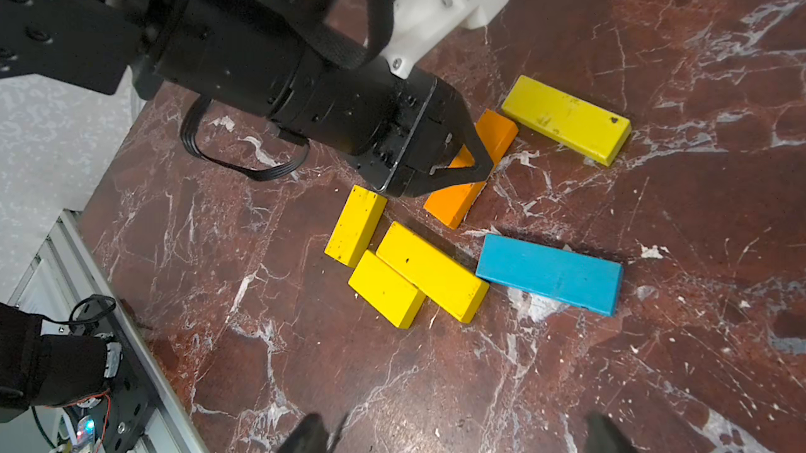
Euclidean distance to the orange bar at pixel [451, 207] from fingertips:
226 mm
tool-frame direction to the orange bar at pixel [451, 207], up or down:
down
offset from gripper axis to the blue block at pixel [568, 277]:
71 mm right and 75 mm down
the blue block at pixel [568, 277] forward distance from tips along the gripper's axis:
151 mm
